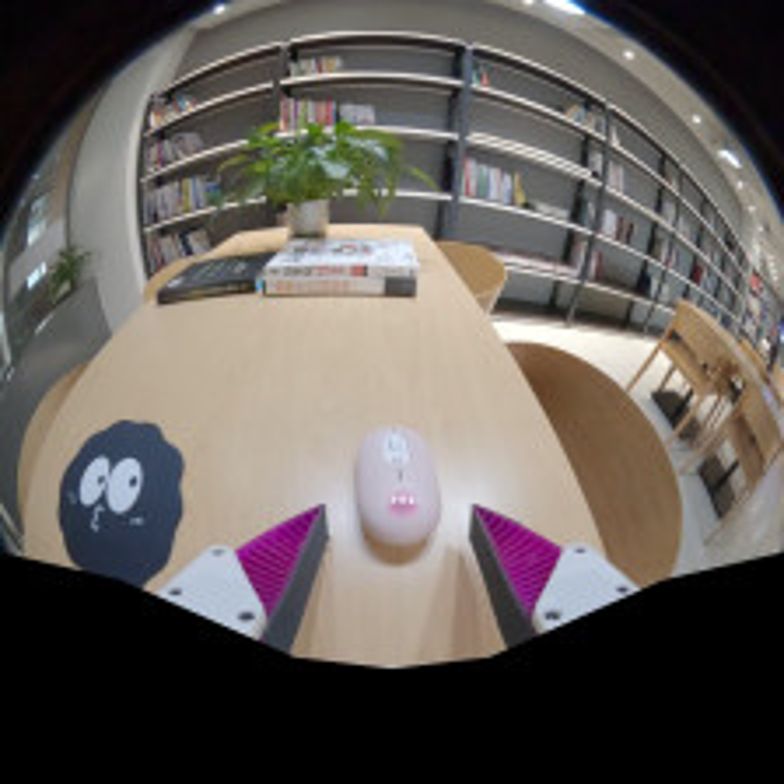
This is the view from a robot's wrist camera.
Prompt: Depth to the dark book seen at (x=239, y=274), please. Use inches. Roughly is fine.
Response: 20 inches

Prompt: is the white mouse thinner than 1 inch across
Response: nope

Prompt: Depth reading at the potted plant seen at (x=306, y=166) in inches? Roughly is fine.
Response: 19 inches

